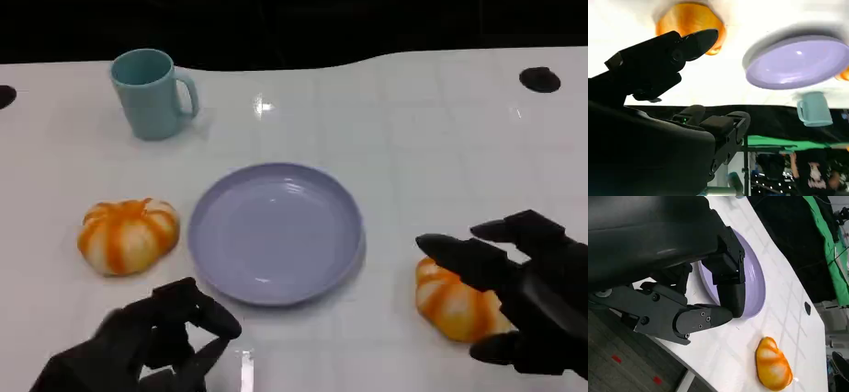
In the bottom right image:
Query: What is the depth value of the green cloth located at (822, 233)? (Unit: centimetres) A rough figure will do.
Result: 80 cm from the camera.
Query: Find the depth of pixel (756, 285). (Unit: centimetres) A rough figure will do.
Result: It's 39 cm away.
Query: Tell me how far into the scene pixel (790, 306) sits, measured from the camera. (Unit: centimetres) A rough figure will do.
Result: Roughly 54 cm.
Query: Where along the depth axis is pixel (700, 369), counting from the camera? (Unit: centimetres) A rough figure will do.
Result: Maybe 24 cm.
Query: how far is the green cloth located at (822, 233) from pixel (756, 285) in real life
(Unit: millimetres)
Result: It's about 660 mm.
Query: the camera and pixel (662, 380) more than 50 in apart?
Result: No.
